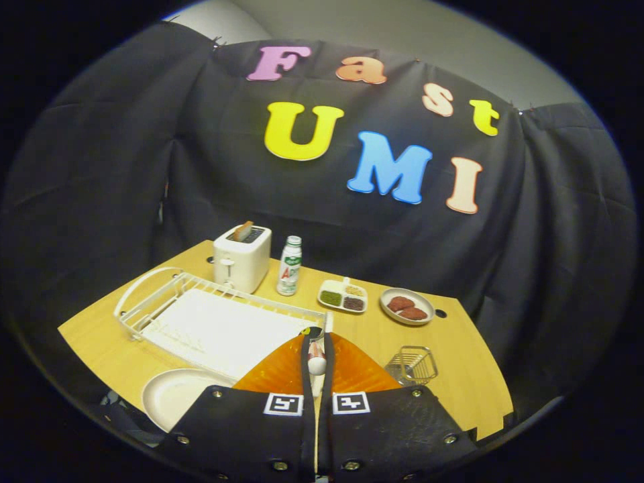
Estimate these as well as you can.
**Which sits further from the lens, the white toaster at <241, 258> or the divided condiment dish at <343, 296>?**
The divided condiment dish

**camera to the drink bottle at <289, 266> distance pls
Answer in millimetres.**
About 584 mm

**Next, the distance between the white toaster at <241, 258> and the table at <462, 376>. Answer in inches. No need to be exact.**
About 26 in

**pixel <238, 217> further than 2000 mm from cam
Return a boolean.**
False

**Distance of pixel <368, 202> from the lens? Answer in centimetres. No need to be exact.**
About 89 cm

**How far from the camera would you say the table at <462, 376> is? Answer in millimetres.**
About 345 mm

